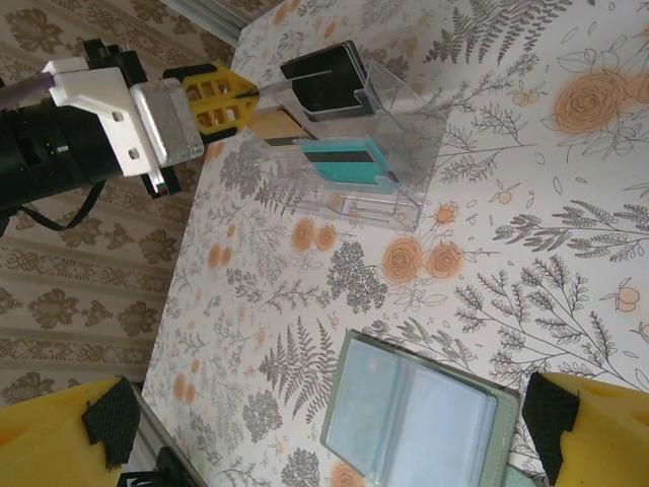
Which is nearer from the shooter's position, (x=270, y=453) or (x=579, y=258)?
(x=579, y=258)

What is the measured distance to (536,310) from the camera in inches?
9.85

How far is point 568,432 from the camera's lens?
0.259ft

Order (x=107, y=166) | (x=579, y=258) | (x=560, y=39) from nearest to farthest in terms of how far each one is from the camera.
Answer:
(x=579, y=258) → (x=107, y=166) → (x=560, y=39)

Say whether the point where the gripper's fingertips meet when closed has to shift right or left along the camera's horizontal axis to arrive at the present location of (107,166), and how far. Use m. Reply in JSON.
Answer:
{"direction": "left", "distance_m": 0.147}

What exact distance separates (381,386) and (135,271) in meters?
0.587

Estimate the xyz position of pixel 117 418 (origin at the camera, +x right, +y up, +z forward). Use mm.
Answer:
(-46, -38, 85)

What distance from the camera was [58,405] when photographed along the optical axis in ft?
0.248

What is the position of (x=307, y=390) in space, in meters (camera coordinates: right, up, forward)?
(-0.019, -0.144, 0.387)

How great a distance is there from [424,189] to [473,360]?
0.476 feet

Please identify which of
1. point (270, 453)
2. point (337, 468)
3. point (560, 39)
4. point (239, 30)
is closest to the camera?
point (560, 39)

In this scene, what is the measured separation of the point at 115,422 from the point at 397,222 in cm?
29.6

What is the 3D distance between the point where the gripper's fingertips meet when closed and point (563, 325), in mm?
202

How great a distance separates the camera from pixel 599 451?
0.231 feet

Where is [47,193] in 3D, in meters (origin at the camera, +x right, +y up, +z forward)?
(-0.184, 0.033, 0.257)

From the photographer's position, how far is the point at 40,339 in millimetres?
648

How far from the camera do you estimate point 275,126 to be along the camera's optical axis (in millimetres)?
356

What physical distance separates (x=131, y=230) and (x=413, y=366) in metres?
0.617

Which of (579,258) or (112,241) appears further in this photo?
(112,241)

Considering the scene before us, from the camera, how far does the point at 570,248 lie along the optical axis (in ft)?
0.801

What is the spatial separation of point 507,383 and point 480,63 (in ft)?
0.823

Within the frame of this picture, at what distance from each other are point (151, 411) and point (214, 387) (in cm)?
21.1

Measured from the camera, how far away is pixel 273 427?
1.355ft

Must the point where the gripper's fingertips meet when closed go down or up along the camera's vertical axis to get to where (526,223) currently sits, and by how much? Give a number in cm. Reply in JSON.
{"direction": "up", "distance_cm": 4.9}

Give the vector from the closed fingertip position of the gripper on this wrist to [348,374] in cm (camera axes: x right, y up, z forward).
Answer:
(1.7, -7.8, 24.7)

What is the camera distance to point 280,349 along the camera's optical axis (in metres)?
0.434
